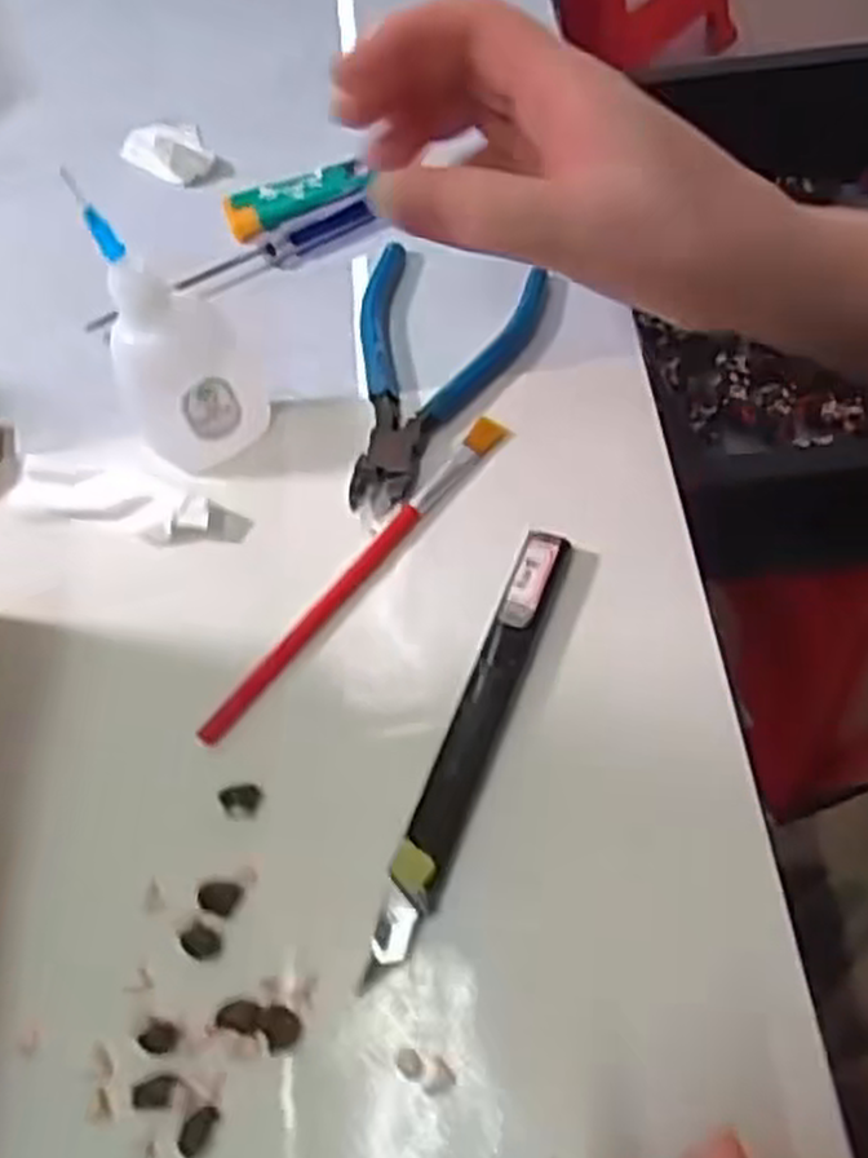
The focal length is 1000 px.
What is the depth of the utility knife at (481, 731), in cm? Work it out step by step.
Opposite edges: (555, 534), (372, 985)
Actual span across the line of sight: about 14.4 cm
Span in the image = sqrt((555 - 372)^2 + (985 - 534)^2) = 487 px
Depth = focal length * actual span / span in the image = 1000 * 14.4 / 487 = 29.6 cm
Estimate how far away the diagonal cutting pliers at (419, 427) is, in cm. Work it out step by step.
Opposite edges: (385, 244), (385, 512)
Actual span across the line of sight: about 9.8 cm
Span in the image = 512 - 244 = 268 px
Depth = focal length * actual span / span in the image = 1000 * 9.8 / 268 = 36.6 cm
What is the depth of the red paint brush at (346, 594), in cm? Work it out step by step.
Opposite edges: (500, 422), (198, 744)
Actual span across the line of sight: about 14.6 cm
Span in the image = sqrt((500 - 198)^2 + (744 - 422)^2) = 441 px
Depth = focal length * actual span / span in the image = 1000 * 14.6 / 441 = 33.1 cm
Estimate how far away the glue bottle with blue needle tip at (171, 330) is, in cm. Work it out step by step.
Opposite edges: (69, 173), (217, 471)
Actual span across the line of sight: about 10.9 cm
Span in the image = sqrt((217 - 69)^2 + (471 - 173)^2) = 333 px
Depth = focal length * actual span / span in the image = 1000 * 10.9 / 333 = 32.7 cm
